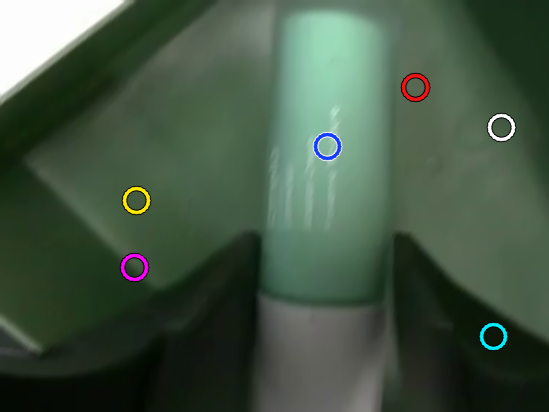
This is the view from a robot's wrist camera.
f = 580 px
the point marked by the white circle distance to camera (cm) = 18.9
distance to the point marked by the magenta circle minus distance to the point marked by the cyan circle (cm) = 11.0
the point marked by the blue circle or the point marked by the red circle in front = point marked by the blue circle
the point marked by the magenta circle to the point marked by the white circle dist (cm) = 12.9
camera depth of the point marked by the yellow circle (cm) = 18.4
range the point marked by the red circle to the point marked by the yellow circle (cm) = 9.5
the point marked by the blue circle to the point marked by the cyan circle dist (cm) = 5.8
